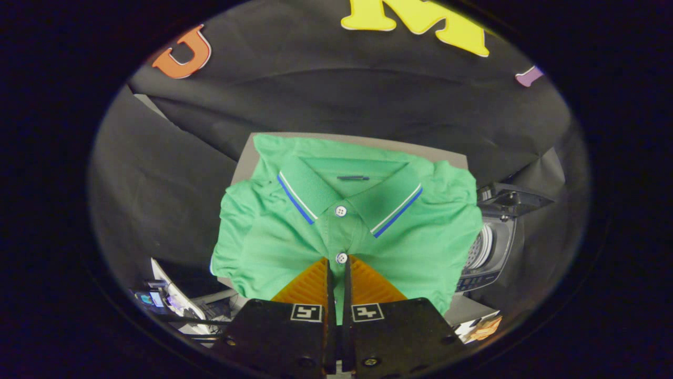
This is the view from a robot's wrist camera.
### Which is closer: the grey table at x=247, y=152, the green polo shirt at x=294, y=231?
The green polo shirt

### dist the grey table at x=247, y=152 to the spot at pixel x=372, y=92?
46.4 centimeters

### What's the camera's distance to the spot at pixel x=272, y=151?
18.5 centimeters

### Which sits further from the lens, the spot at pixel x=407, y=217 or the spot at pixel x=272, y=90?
The spot at pixel x=272, y=90

